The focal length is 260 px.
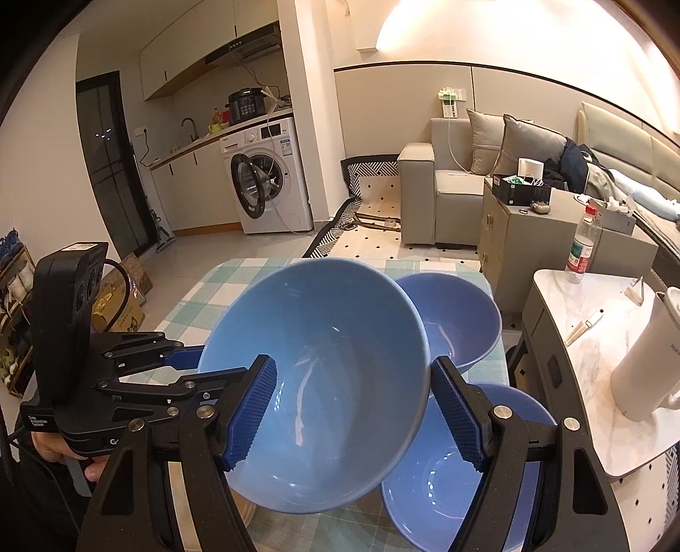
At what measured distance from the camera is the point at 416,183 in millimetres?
1294

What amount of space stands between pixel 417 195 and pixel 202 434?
1.462 metres

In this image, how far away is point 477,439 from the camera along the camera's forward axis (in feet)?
0.209

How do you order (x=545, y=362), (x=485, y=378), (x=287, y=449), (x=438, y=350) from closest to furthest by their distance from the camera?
(x=287, y=449)
(x=485, y=378)
(x=438, y=350)
(x=545, y=362)

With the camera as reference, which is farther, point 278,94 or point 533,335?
point 278,94

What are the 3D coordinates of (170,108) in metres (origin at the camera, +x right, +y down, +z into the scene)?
(-2.302, -2.337, 2.032)

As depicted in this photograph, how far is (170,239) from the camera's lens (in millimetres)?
2604

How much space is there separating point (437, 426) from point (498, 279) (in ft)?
2.421

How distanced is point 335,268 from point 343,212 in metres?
2.081

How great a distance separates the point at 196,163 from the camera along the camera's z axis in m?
1.980

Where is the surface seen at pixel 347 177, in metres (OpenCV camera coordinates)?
(-0.029, -1.043, 2.202)

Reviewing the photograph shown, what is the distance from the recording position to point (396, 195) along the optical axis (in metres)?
2.175

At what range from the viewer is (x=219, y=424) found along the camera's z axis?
67 millimetres

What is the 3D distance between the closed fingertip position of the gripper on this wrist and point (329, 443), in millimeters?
54

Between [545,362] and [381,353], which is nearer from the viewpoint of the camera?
[381,353]

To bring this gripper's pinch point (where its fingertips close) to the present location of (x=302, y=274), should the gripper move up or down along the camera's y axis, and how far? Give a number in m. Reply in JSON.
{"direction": "up", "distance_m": 0.048}

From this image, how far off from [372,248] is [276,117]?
4.053ft

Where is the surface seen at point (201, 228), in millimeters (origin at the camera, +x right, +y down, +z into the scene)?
(-1672, -709, 2487)

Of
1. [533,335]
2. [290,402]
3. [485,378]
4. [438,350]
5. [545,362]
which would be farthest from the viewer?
[533,335]

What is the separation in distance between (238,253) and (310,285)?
6.593 feet

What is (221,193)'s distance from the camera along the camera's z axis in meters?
2.136

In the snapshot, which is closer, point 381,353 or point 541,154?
point 381,353

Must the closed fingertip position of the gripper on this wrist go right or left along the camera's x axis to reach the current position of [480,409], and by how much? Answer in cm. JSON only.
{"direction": "right", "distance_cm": 4.2}

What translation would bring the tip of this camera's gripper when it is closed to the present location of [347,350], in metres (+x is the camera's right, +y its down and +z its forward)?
(-0.003, 0.001, 0.034)

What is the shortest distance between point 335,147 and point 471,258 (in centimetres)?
140.8

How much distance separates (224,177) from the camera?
201.0 cm

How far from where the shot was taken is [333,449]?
0.129 meters
